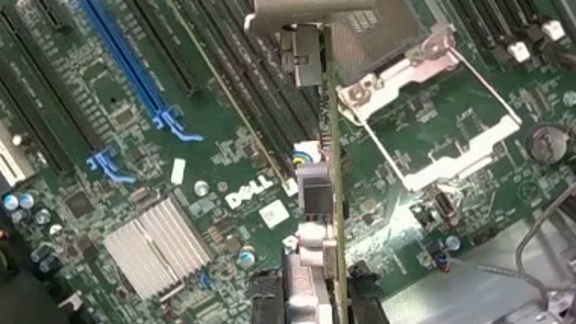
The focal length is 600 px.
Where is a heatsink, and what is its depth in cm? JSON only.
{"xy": [156, 249], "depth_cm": 32.1}
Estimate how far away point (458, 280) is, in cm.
34.4
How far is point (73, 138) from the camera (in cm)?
31.9
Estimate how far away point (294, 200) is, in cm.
32.3
